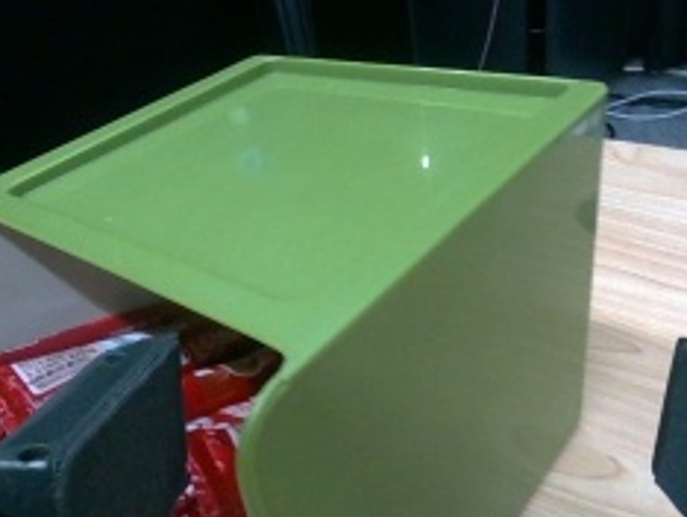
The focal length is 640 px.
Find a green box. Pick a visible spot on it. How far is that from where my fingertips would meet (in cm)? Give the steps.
Where the fingertips would meet: pixel (407, 383), depth ~ 11.2 cm
Green box: pixel (347, 204), depth ~ 14.4 cm
Ahead = object depth - fingertip depth = 14.4 - 11.2 = 3.2 cm
Right of the fingertips ~ -1.1 cm
Down from the fingertips ~ -3.8 cm
Distance = sqrt(ahead**2 + right**2 + down**2) = sqrt(3.2**2 + (-1.1)**2 + (-3.8)**2) = 5.1 cm
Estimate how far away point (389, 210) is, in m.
0.138
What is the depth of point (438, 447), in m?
0.147
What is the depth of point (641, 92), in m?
1.911
